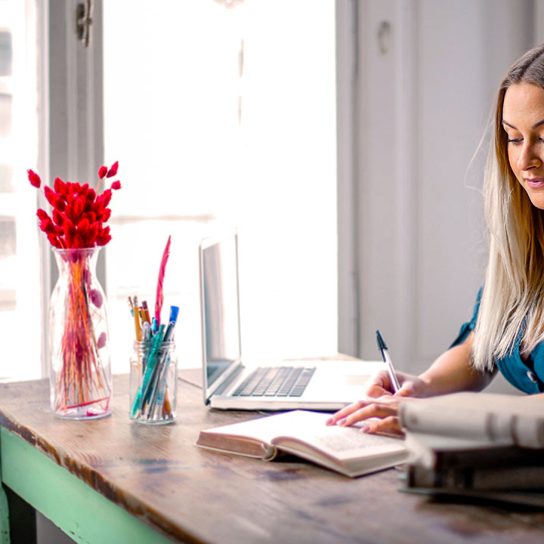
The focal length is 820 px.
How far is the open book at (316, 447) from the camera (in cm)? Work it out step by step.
Opposite edges: (205, 429), (399, 465)
Real size parallel to the image plane ≈ 26.6 cm
Apparent size = √((399 - 205)² + (465 - 429)²) = 197 px
Depth = focal length · real size / apparent size = 820 · 26.6 / 197 = 110.7 cm
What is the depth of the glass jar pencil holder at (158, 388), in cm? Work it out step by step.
Opposite edges: (149, 344), (149, 424)
Real size parallel to the image plane ≈ 13.3 cm
Apparent size = 424 - 344 = 80 px
Depth = focal length · real size / apparent size = 820 · 13.3 / 80 = 136.3 cm
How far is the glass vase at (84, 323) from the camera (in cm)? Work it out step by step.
Opposite edges: (75, 249), (82, 420)
Real size parallel to the image plane ≈ 29.3 cm
Apparent size = √((82 - 75)² + (420 - 249)²) = 171 px
Depth = focal length · real size / apparent size = 820 · 29.3 / 171 = 140.5 cm
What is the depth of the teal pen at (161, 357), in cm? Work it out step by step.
Opposite edges: (171, 305), (163, 423)
Real size parallel to the image plane ≈ 19.7 cm
Apparent size = √((171 - 163)² + (423 - 305)²) = 118 px
Depth = focal length · real size / apparent size = 820 · 19.7 / 118 = 136.9 cm
